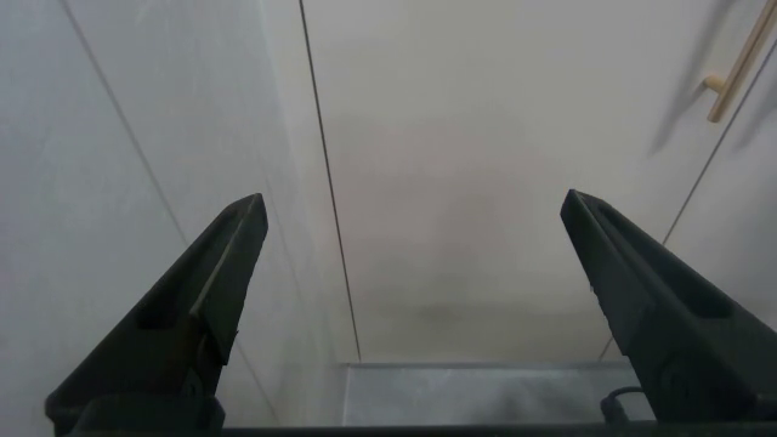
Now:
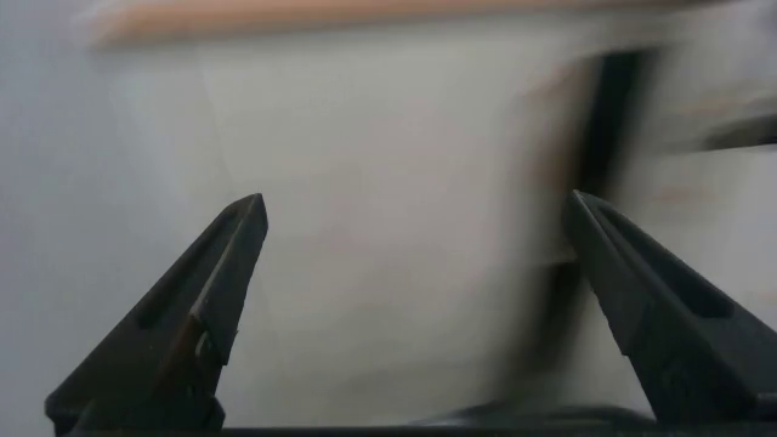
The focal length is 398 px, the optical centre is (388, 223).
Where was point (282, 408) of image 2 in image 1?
[353, 325]
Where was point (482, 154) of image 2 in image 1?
[642, 66]
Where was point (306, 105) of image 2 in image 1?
out of view
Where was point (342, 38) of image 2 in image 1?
out of view
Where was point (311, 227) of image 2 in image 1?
[414, 133]
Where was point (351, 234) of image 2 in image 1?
[457, 149]
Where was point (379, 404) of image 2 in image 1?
[449, 343]
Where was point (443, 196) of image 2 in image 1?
[577, 116]
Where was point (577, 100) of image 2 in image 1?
out of view
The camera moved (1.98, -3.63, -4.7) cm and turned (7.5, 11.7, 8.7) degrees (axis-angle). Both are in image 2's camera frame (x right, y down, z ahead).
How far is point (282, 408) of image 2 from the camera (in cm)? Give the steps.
Match in image 1: (353, 325)
Lens distortion: small
Corrected for the turn = (353, 325) rotated by (-7.5, -11.7, -8.7) degrees = (287, 399)
Parallax in y = 399 - 408 = -9 px, too small to triangulate
Estimated depth ≈ 57.7 cm
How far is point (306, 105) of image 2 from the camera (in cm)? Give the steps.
Match in image 1: out of view, so can't triangulate
Estimated depth ≈ 34.4 cm
